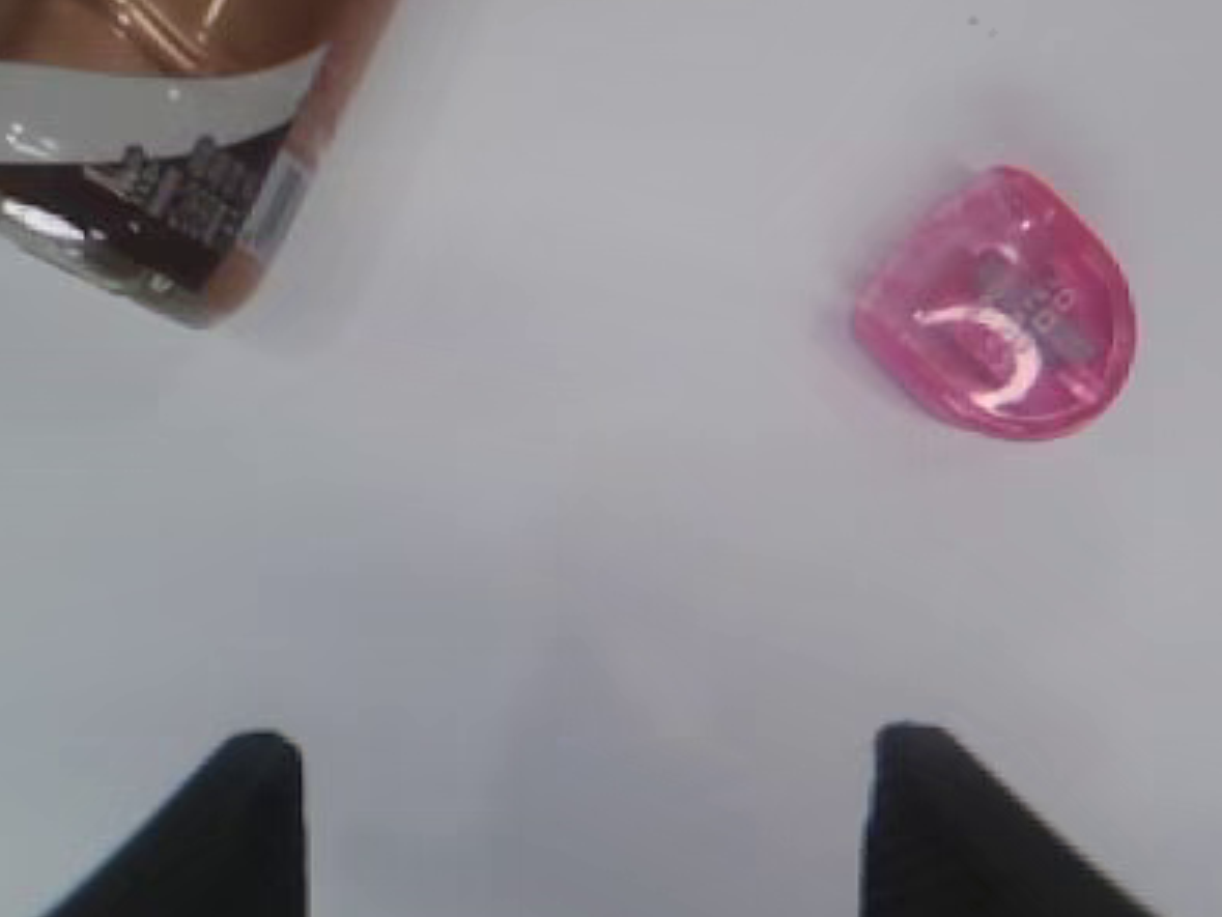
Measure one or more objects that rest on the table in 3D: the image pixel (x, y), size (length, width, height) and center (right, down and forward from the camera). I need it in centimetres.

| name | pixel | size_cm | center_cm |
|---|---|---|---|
| pink plastic pencil sharpener | [1002, 315] | [3.9, 3.7, 1.9] | [6.2, -2.2, 24.9] |

